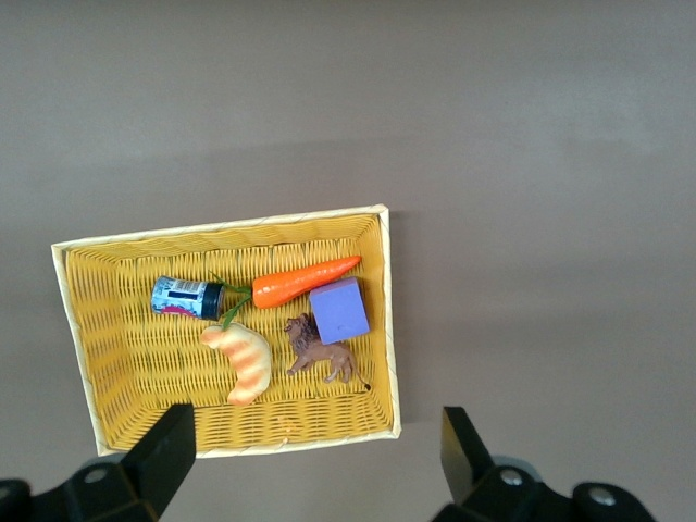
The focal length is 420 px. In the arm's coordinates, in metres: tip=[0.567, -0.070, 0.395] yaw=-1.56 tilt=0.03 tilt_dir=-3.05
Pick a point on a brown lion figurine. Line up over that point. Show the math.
Brown lion figurine: at (319, 351)
Going straight down, the gripper lands at: (338, 268)
Error right in the picture: about -0.025 m
Error up in the picture: about -0.106 m
Picture right, in the arm's axes = (cos(yaw), sin(yaw)) = (cos(-1.56), sin(-1.56)) = (0.011, -1.000)
Picture up, in the arm's axes = (-sin(yaw), cos(yaw)) = (1.000, 0.011)
Move = error right * picture right + error up * picture up = -0.025 * (0.011, -1.000) + (-0.106) * (1.000, 0.011) = (-0.106, 0.024) m
Goal = tip + move = (0.567, -0.070) + (-0.106, 0.024) = (0.461, -0.046) m
Distance to move = sqrt((-0.106)^2 + 0.024^2) = 0.109 m
Lined up to begin with (within 0.02 m)? 0.109 >= 0.02, so no
